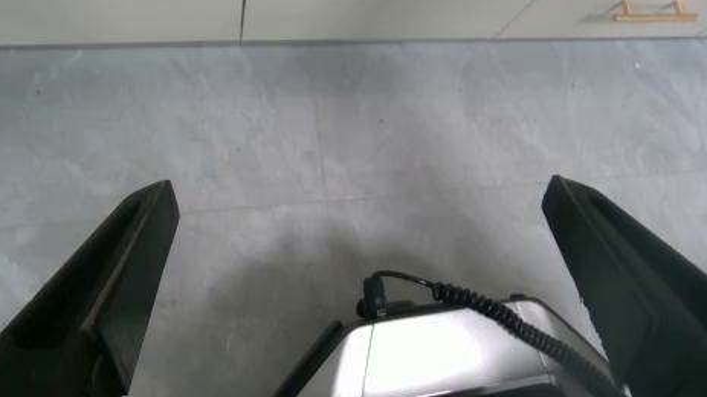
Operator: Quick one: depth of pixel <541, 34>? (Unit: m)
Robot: 0.840 m
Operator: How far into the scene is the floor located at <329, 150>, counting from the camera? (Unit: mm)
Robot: 832 mm
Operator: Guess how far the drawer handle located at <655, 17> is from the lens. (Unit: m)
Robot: 0.795 m
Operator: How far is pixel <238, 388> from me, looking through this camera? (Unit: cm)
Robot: 72.9 cm
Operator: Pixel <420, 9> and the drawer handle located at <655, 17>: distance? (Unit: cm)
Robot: 38.5 cm
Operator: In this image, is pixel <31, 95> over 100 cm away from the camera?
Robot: nope
